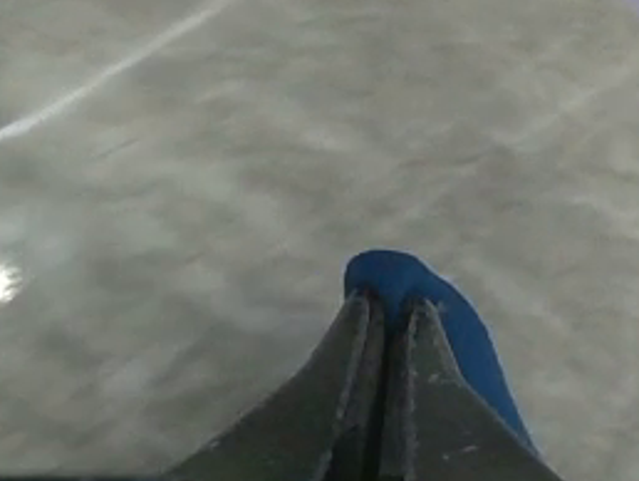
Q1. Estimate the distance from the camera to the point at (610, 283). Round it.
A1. Around 0.30m.

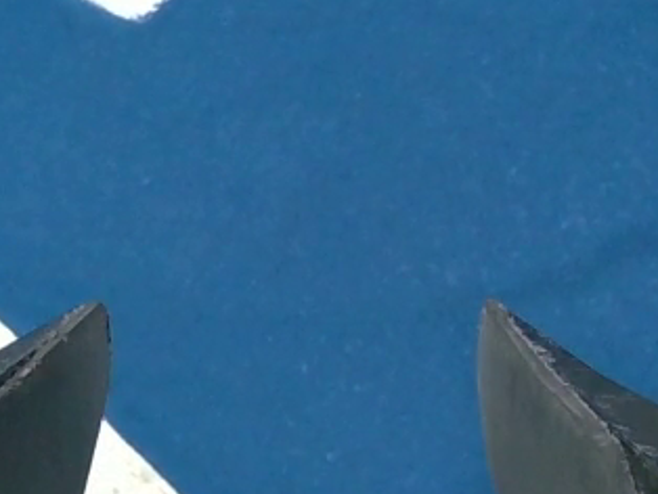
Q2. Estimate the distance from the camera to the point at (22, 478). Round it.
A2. Around 0.11m.

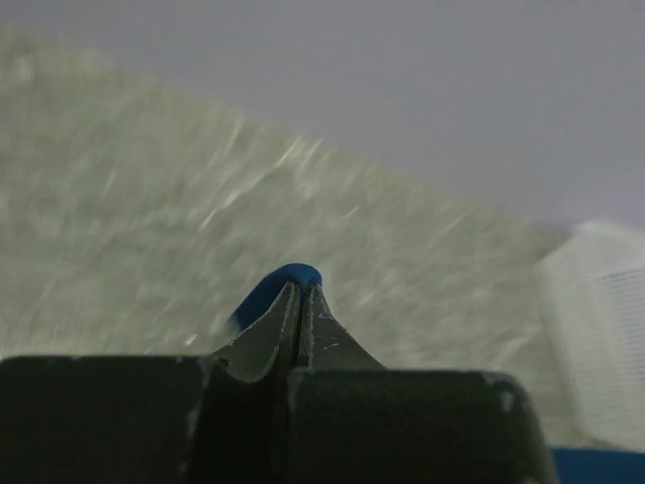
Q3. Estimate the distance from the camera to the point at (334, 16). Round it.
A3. Around 0.37m.

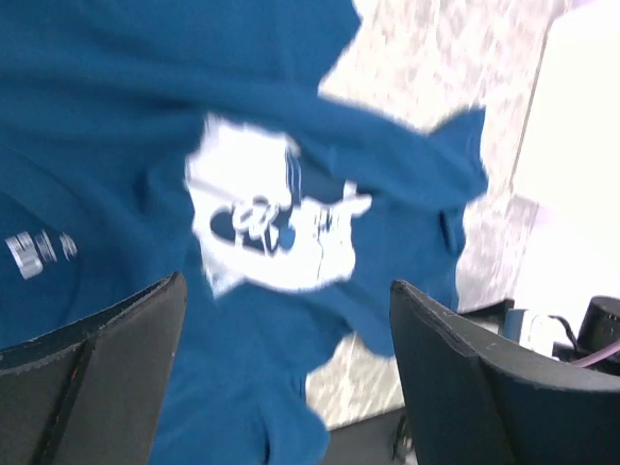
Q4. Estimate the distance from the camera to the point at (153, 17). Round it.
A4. Around 0.24m.

